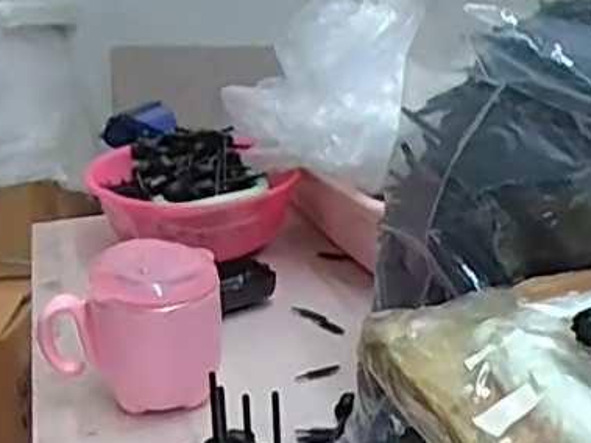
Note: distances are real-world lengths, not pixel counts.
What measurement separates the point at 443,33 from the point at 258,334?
29.6 cm

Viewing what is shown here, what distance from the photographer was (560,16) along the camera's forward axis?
468 mm

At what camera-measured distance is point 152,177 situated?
747 mm

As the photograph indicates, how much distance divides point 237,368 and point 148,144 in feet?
0.956

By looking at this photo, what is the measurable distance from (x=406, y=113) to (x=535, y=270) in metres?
0.114

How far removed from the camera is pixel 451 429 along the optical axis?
1.047 feet

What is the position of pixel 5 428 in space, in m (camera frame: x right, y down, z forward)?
(-0.496, 0.354, 1.530)

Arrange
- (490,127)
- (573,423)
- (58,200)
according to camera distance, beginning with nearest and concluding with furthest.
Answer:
1. (573,423)
2. (490,127)
3. (58,200)

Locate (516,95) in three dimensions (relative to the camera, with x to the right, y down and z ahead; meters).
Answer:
(0.117, -0.066, 0.453)

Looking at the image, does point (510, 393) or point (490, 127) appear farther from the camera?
point (490, 127)

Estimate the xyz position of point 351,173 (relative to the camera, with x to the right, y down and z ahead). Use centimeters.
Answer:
(4.4, -3.7, 67.4)

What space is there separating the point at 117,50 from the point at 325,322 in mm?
1297

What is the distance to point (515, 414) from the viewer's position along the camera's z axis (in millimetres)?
308

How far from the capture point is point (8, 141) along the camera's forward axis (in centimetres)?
160.8

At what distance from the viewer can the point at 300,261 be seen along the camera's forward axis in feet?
2.574

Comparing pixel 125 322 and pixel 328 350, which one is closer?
pixel 125 322

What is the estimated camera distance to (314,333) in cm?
65.4

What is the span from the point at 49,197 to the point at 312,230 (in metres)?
0.861

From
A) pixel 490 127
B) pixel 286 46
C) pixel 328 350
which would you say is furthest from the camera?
pixel 286 46

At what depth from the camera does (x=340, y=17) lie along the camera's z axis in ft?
2.322

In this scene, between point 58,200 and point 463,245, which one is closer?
point 463,245

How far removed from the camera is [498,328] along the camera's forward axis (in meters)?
0.338

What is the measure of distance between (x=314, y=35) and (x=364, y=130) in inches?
3.79
